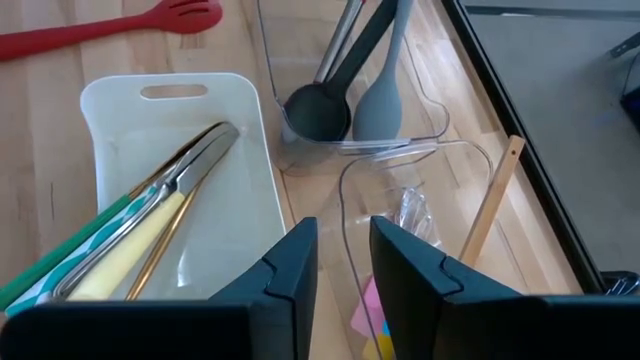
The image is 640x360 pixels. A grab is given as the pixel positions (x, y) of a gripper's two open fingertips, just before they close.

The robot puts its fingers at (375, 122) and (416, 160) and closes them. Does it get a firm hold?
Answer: No

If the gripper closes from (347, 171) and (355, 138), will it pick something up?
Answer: Yes

